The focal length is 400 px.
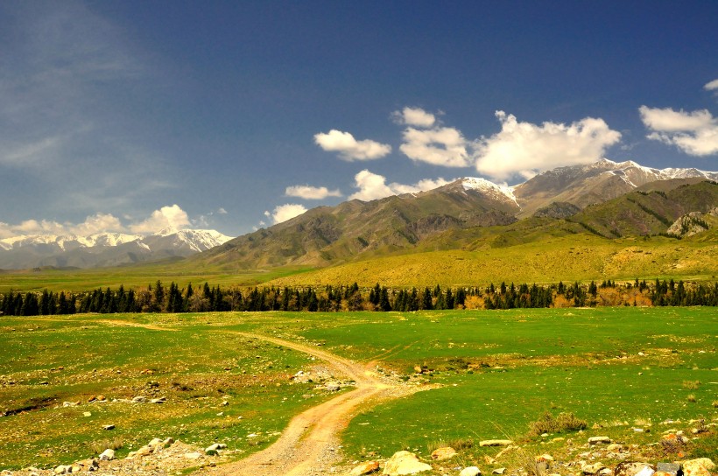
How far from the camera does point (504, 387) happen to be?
1334 inches

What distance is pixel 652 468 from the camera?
34.7ft

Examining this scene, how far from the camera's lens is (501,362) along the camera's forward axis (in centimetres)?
4853

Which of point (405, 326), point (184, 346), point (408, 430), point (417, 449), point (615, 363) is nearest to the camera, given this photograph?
point (417, 449)

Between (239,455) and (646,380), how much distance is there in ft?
104

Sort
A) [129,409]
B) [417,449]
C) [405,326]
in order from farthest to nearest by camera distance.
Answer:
[405,326] > [129,409] > [417,449]

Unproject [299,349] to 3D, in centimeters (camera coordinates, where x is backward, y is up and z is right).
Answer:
(-5900, -1644, -883)

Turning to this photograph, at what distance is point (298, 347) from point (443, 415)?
1490 inches

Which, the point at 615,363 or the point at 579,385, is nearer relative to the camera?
the point at 579,385

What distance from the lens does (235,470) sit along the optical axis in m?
18.8

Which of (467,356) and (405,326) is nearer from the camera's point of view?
(467,356)

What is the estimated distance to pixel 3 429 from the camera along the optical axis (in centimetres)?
2609

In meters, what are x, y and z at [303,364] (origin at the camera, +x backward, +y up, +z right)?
(-49.22, -15.54, -6.83)

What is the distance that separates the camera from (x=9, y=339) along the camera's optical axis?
5906 cm

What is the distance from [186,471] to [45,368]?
3632cm

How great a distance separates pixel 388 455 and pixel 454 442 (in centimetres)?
320

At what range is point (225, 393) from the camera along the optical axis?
37.5m

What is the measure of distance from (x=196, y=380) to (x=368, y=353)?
78.4 feet

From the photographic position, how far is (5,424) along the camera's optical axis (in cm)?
2712

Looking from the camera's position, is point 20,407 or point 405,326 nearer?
point 20,407

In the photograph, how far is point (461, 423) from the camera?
2378 cm

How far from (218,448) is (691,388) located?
3094cm

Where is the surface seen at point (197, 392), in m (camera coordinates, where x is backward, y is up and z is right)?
(-37.31, -14.39, -15.04)
